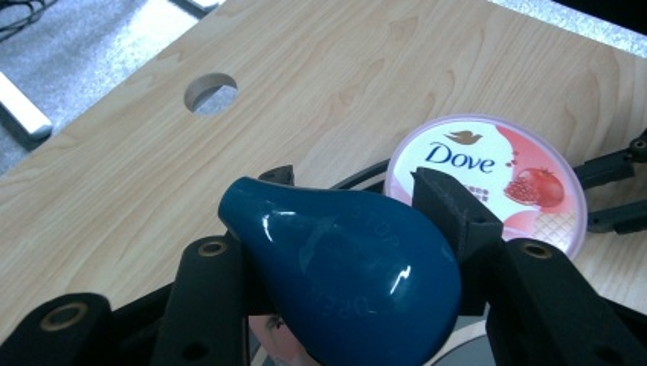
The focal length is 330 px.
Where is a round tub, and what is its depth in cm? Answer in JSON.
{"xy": [489, 179], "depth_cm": 16.8}
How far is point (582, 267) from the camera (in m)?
0.213
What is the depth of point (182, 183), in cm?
26.3
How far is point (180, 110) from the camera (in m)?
0.297
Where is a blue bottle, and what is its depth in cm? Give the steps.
Location: (344, 278)
Endpoints: (254, 267), (462, 292)
Apparent size = √((462 - 254)² + (292 - 267)²) = 209 px
Real size ≈ 4.8 cm
Depth = focal length · real size / apparent size = 330 · 4.8 / 209 = 7.6 cm
